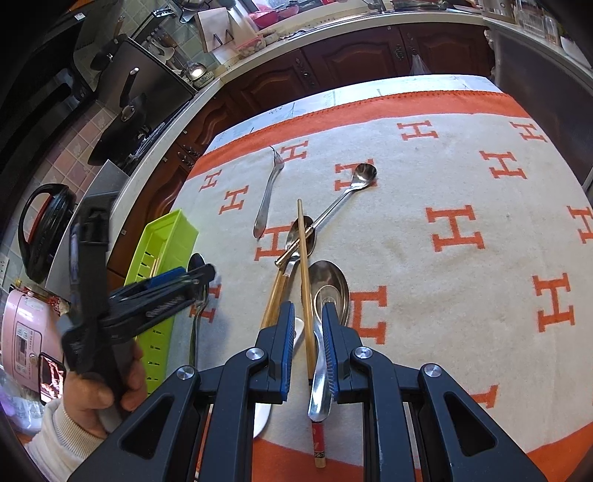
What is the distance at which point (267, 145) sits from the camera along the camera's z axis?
347 millimetres

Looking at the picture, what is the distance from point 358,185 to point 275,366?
0.192m

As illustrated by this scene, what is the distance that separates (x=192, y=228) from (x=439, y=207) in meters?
0.314

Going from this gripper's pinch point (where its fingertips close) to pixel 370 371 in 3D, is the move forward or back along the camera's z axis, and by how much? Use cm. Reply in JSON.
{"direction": "back", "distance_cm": 6.1}

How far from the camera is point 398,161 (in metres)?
0.218

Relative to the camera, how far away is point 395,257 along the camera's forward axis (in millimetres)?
175

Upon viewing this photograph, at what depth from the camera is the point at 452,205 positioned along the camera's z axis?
170 mm

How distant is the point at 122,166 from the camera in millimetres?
475

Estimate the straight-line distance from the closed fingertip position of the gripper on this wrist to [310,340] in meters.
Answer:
0.042

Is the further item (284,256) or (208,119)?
(208,119)

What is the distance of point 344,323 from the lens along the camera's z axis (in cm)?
16.2

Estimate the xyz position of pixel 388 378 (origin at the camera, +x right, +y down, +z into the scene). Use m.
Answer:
(0.027, 0.040, 0.063)

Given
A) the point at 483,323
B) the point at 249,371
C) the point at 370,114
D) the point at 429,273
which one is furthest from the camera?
the point at 370,114

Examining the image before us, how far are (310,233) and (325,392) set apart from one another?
0.460 feet

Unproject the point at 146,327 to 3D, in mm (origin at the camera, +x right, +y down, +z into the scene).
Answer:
(-110, 50, 122)

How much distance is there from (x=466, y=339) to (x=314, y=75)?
3.008ft

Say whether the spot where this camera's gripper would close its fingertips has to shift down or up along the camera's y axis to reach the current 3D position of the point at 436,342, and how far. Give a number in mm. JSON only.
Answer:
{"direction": "down", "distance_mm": 25}

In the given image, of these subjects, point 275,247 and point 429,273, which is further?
point 275,247

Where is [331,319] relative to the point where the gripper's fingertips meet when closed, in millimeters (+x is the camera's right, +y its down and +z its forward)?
(10, -6, -26)

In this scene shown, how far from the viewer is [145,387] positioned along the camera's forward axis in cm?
13.9

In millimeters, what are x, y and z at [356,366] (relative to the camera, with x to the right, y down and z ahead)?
(18, 40, 74)

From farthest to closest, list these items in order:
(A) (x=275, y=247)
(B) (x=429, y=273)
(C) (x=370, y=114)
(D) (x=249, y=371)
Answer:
(C) (x=370, y=114) → (A) (x=275, y=247) → (B) (x=429, y=273) → (D) (x=249, y=371)

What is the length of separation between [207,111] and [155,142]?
0.263m

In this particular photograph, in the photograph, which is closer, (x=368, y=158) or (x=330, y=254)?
(x=330, y=254)

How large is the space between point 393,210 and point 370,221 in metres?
0.025

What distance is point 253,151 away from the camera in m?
0.356

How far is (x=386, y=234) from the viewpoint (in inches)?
7.37
